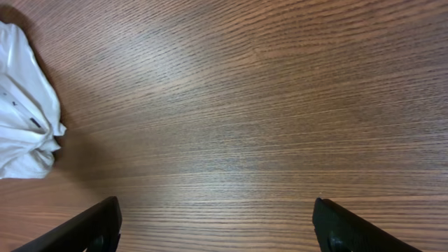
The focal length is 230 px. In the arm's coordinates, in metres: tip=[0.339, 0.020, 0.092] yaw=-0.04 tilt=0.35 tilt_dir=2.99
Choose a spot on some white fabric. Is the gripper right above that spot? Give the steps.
White fabric: at (29, 98)
Where the gripper would land: (266, 122)
Gap right in the image ≈ -0.292 m
Gap up in the image ≈ -0.008 m (measured in the arm's xy plane; from this camera angle, the point appears above the landing spot)
Image right, in the arm's axes = (cos(yaw), sin(yaw)) = (cos(-0.04), sin(-0.04)) = (0.999, -0.040)
Image up, in the arm's axes = (-sin(yaw), cos(yaw)) = (0.040, 0.999)
Move = gap right * image right + gap up * image up = -0.292 * (0.999, -0.040) + (-0.008) * (0.040, 0.999) = (-0.292, 0.004) m
New position = tip + move = (0.339, 0.020) + (-0.292, 0.004) = (0.047, 0.024) m
Distance to move = sqrt((-0.292)^2 + 0.004^2) = 0.292 m
Lined up (within 0.02 m)? 0.292 >= 0.02, so no
